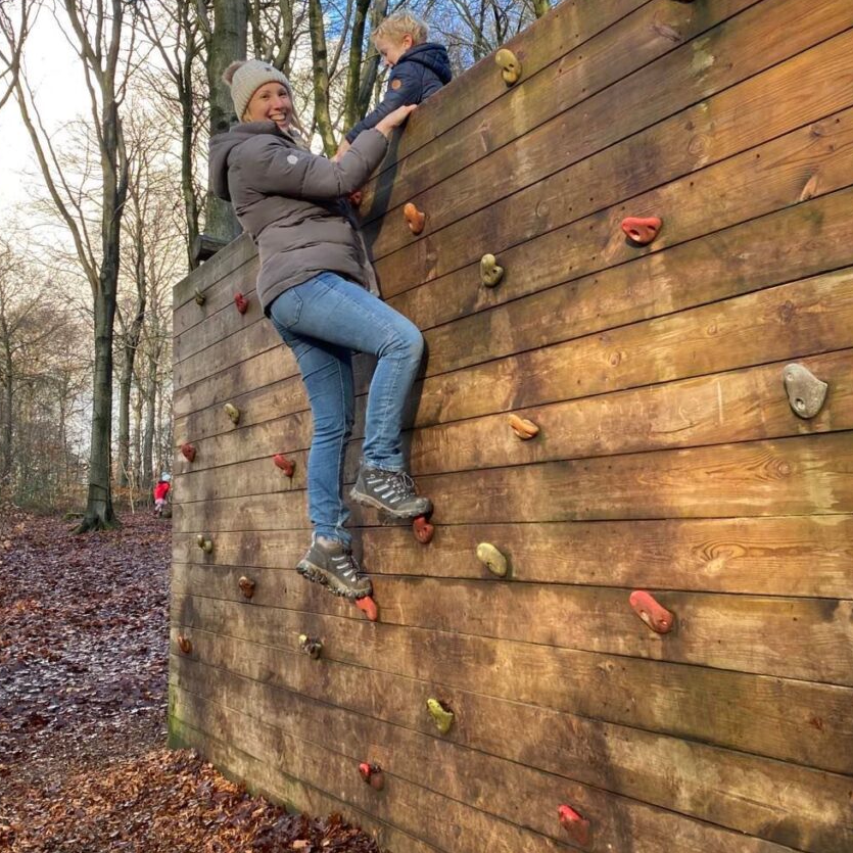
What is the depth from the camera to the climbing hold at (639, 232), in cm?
235.5
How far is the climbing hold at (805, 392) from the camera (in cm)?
193.2
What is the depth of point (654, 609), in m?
2.258
